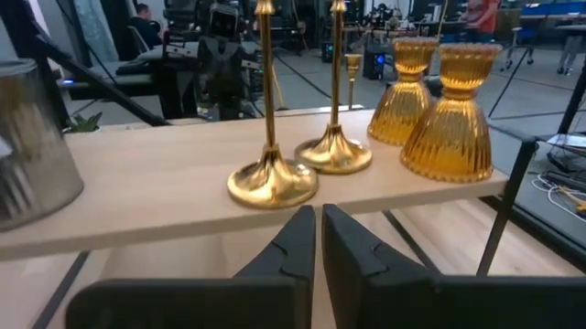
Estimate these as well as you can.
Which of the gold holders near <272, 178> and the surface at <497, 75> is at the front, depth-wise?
The gold holders near <272, 178>
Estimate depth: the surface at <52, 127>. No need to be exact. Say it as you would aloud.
Nineteen centimetres
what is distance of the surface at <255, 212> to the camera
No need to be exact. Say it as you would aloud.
Nineteen centimetres
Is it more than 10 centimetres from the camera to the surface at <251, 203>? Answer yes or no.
Yes
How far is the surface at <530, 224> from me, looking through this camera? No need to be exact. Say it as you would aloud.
Thirty-nine centimetres
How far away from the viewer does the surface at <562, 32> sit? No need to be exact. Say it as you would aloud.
Four hundred seventy-four centimetres
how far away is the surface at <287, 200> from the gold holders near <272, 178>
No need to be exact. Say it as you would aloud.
Two centimetres
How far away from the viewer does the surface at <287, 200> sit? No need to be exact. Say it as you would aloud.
Nineteen centimetres
